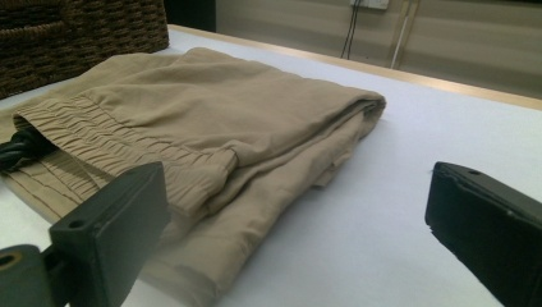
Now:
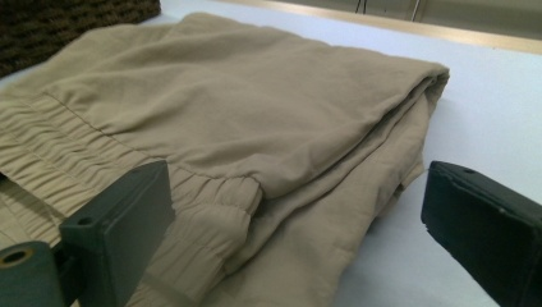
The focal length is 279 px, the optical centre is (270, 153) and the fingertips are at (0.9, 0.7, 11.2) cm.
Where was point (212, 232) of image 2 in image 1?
[201, 177]
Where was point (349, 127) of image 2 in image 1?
[300, 125]
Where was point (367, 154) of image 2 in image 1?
[312, 143]
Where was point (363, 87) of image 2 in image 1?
[318, 104]
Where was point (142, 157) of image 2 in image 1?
[154, 142]
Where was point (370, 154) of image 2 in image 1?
[314, 144]
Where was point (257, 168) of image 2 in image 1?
[234, 143]
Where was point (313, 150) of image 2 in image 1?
[274, 136]
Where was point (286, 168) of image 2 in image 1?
[254, 146]
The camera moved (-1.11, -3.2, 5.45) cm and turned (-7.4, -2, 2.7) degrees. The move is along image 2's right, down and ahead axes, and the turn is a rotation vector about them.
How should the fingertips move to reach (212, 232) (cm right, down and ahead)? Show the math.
Match in image 1: (201, 177)
Lens distortion: small
With the camera's turn undone = (201, 177) rotated by (7.4, 2, -2.7) degrees = (212, 144)
Parallax in y = 144 - 232 = -88 px
Pixels from centre = 144 - 153 = -9 px
Depth = (focal length * move down - pixels from centre * move ahead) / parallax = (279 * (-3.2) - (-9) * 5.45) / (-88) = (-892.8 - (-49.05)) / (-88) = -843.75 / (-88) = 9.6 cm
Right of the camera = (x - centre x) * depth / focal length = (212 - 270) * 9.6 / 279 = -2.0 cm
Down from the camera = (y - centre y) * depth / focal length = (232 - 153) * 9.6 / 279 = 2.7 cm
From the fingertips = (right, down, depth) - fingertips = (-2.0, 2.7, 9.6) - (0.9, 0.7, 11.2) = (-2.9, 2.0, -1.6) cm
Would the fingertips close on that exact spot? maybe
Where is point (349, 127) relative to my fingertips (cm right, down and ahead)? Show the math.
Match in image 1: (300, 125)
Lens distortion: small
With the camera's turn undone = (300, 125) rotated by (7.4, 2, -2.7) degrees = (308, 86)
Parallax in x = 308 - 349 = -41 px
Pixels from centre = 308 - 270 = 38 px
Depth = (focal length * move right - pixels from centre * move ahead) / parallax = (279 * (-1.11) - 38 * 5.45) / (-41) = (-309.69 - 207.1) / (-41) = -516.79 / (-41) = 12.6 cm
Right of the camera = (x - centre x) * depth / focal length = (349 - 270) * 12.6 / 279 = 3.6 cm
Down from the camera = (y - centre y) * depth / focal length = (127 - 153) * 12.6 / 279 = -1.2 cm
From the fingertips = (right, down, depth) - fingertips = (3.6, -1.2, 12.6) - (0.9, 0.7, 11.2) = (2.7, -1.9, 1.4) cm
Would the fingertips close on that exact spot? no
